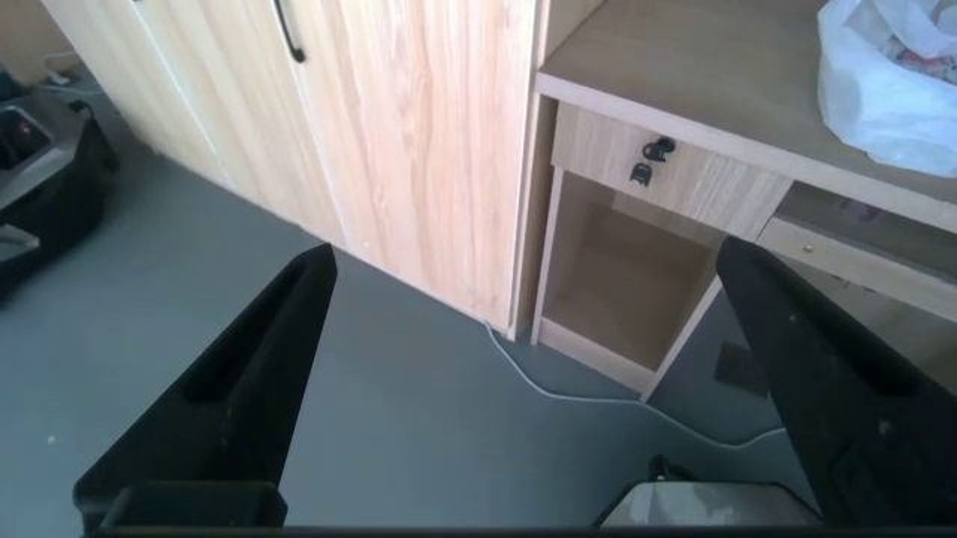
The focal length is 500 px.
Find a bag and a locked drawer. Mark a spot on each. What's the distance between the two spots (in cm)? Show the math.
Bag: at (888, 105), depth ≈ 49.5 cm
Locked drawer: at (690, 180), depth ≈ 62.8 cm
Offset across the image ≈ 14.9 cm
Depth offset = 62.8 - 49.5 = 13.3 cm
Straight-line distance = √(offset across the image² + depth offset²) = √(14.9² + 13.3²) = 20.0 cm
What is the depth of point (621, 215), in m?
1.226
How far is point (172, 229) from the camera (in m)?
1.323
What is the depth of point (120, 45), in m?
1.071
